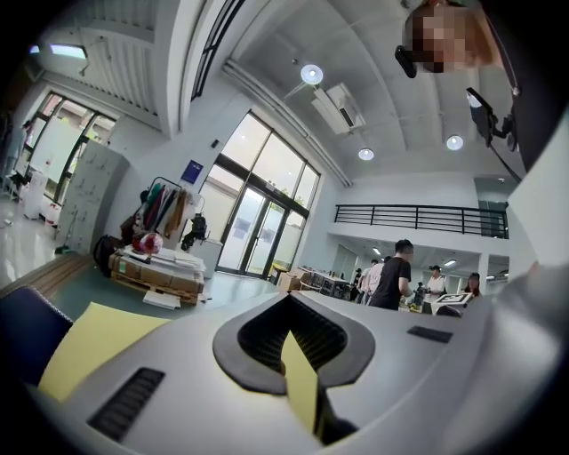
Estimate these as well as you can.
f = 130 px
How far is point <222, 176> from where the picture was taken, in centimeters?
303.5
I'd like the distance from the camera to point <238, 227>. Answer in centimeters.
340.0
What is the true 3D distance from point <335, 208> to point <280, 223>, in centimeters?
272.8
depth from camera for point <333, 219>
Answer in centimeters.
548.5
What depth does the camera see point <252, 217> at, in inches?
143.6
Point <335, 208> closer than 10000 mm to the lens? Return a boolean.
True
